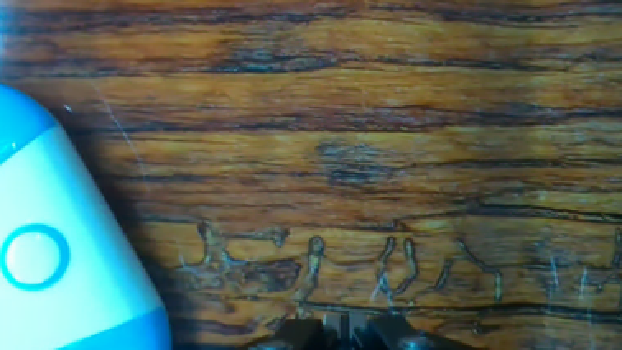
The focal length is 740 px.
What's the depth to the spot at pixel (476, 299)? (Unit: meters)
0.334 meters

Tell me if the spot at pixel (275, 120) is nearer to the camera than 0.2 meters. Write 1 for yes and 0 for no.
0

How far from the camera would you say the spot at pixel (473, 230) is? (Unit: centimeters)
33.1 centimeters

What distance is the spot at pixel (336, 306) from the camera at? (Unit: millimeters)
337 millimeters

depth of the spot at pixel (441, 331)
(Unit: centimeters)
33.6 centimeters

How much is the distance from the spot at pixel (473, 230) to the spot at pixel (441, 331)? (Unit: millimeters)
47 millimeters

